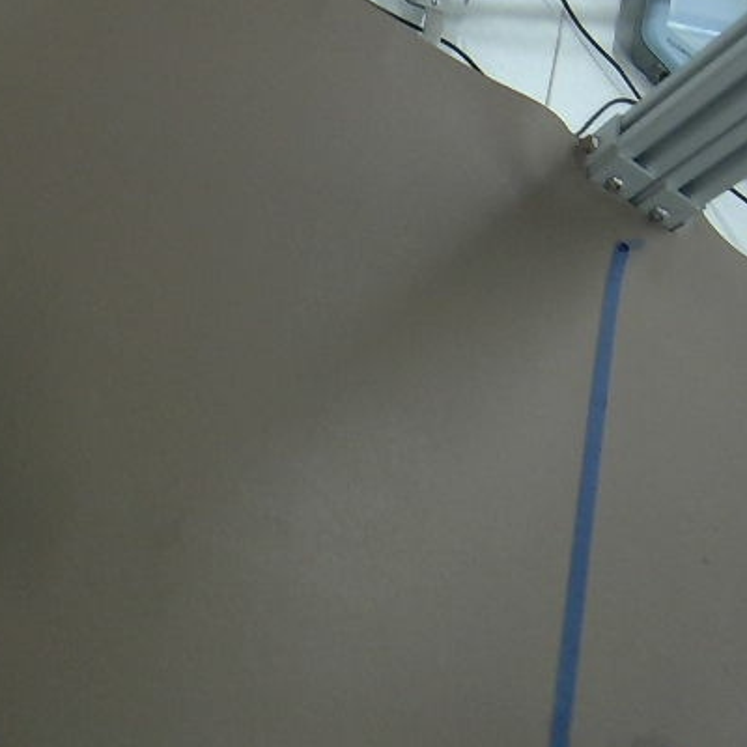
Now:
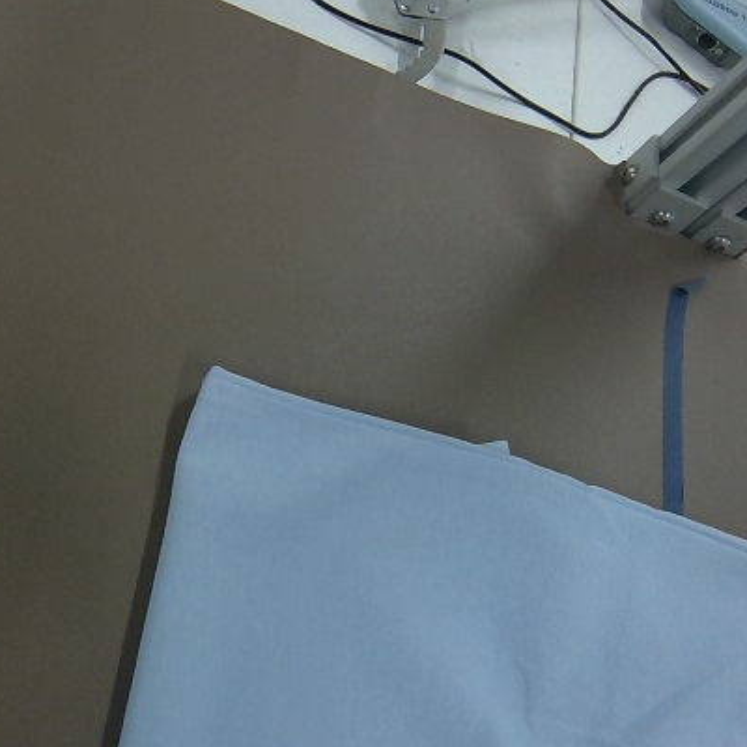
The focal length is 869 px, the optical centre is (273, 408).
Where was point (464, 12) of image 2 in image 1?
[460, 13]
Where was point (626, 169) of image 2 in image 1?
[590, 140]
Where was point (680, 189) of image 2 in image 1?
[634, 158]
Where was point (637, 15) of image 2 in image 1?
[609, 47]
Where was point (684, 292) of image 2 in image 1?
[626, 248]
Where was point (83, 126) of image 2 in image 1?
[141, 8]
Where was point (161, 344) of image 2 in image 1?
[190, 194]
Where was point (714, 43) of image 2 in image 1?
[671, 82]
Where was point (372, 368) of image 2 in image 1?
[363, 252]
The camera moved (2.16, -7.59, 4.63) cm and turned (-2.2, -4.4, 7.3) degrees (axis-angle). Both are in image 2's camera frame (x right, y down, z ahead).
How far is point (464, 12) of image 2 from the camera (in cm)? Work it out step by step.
Same point in image 1: (460, 13)
Lens distortion: small
With the camera's turn undone = (460, 13) rotated by (2.2, 4.4, -7.3) degrees = (479, -61)
Parallax in y = -61 − 12 = -73 px
Pixels from centre = -61 − 408 = -469 px
Depth = (focal length × move down − pixels from centre × move ahead) / parallax = (869 × (-7.59) − (-469) × 4.63) / (-73) = (-6595.71 − (-2171.47)) / (-73) = -4424.24 / (-73) = 60.6 cm
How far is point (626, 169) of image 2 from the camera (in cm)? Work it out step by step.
Same point in image 1: (590, 140)
Lens distortion: small
With the camera's turn undone = (590, 140) rotated by (2.2, 4.4, -7.3) degrees = (632, 50)
Parallax in y = 50 − 169 = -119 px
Pixels from centre = 50 − 408 = -358 px
Depth = (focal length × move down − pixels from centre × move ahead) / parallax = (869 × (-7.59) − (-358) × 4.63) / (-119) = (-6595.71 − (-1657.54)) / (-119) = -4938.17 / (-119) = 41.5 cm
